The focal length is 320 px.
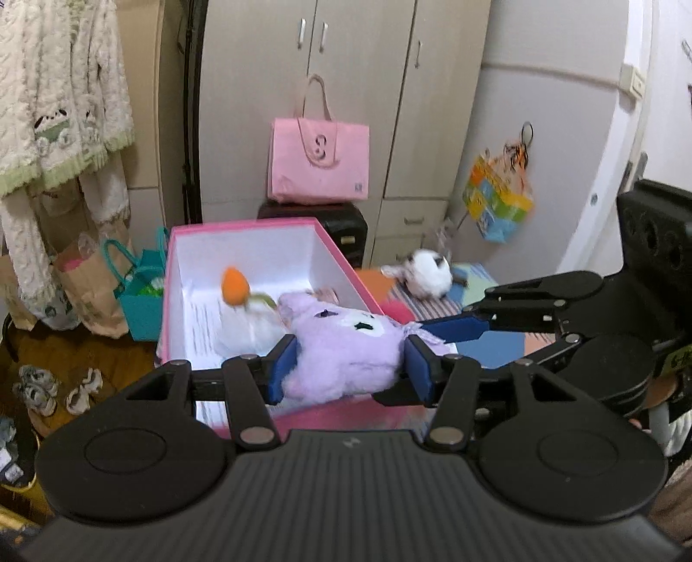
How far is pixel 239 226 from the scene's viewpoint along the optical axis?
413 millimetres

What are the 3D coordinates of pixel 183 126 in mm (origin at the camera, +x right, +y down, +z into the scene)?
(-683, -579, 1112)

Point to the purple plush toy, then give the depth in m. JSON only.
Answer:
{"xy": [346, 350], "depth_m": 0.136}

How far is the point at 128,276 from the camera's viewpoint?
0.90 meters

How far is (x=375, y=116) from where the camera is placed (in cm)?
106.9

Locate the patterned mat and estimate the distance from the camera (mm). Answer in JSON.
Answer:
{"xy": [493, 346], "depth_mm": 445}

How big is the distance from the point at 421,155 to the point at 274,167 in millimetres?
608

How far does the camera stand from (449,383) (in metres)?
0.09

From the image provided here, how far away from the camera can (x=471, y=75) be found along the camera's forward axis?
3.520 feet

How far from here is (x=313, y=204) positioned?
1.06 meters

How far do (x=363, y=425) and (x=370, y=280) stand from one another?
1.032 feet

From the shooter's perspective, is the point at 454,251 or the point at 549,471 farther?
the point at 454,251

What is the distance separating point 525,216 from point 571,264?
230 mm

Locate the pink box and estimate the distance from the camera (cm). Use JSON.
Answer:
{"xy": [333, 251], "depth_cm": 40.6}

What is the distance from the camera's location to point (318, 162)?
3.224 feet

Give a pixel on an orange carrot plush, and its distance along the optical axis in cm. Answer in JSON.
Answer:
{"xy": [236, 285], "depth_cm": 42.1}

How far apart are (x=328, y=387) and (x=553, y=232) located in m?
1.00

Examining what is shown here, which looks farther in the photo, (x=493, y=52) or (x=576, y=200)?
(x=493, y=52)

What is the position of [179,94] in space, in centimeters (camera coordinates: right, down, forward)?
(-67.4, -68.8, 101.9)

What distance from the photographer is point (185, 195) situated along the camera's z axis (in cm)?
122.3

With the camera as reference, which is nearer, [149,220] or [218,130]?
[218,130]
